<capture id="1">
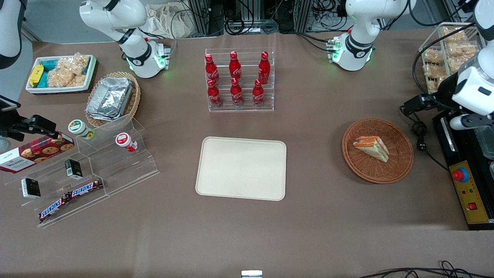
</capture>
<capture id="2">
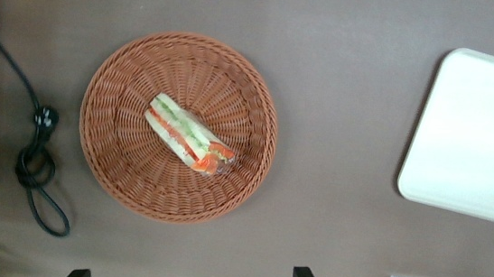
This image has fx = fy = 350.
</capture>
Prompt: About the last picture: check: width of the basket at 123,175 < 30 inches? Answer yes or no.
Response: Yes

